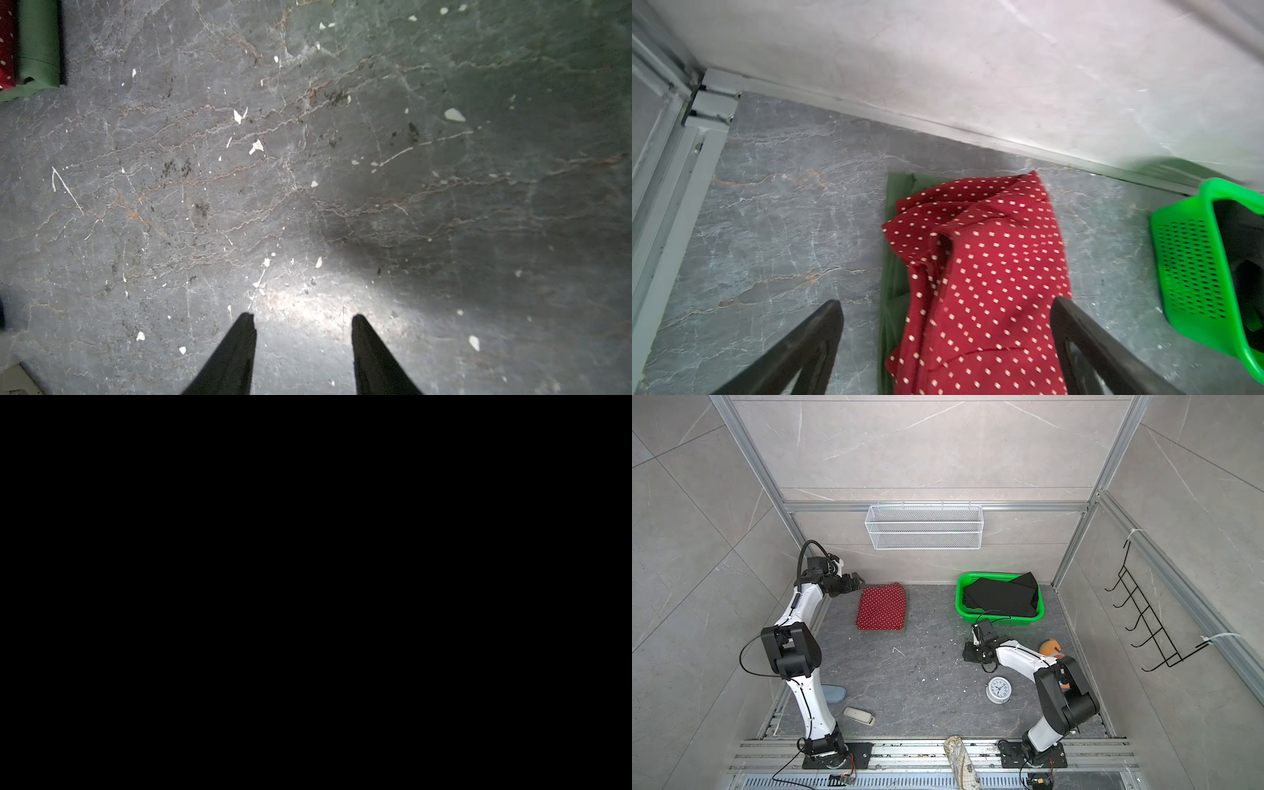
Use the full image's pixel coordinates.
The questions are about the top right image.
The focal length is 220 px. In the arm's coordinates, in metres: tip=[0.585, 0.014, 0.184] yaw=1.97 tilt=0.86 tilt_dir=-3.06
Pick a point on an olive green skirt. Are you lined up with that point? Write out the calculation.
Olive green skirt: pixel (895, 291)
Going straight down, the gripper lands at: (912, 295)
Gap right in the image ~ -0.002 m
Gap up in the image ~ -0.002 m
Image right, in the arm's axes = (cos(yaw), sin(yaw)) = (cos(1.97), sin(1.97)) = (-0.389, 0.921)
Image up, in the arm's axes = (-sin(yaw), cos(yaw)) = (-0.921, -0.389)
Move = gap right * image right + gap up * image up = -0.002 * (-0.389, 0.921) + (-0.002) * (-0.921, -0.389) = (0.003, -0.001) m
Target = tip + move = (0.585, 0.014) + (0.003, -0.001) = (0.588, 0.013) m
Distance to move = sqrt(0.003**2 + (-0.001)**2) = 0.003 m
Lined up (within 0.02 m)? 0.003 < 0.02, so yes
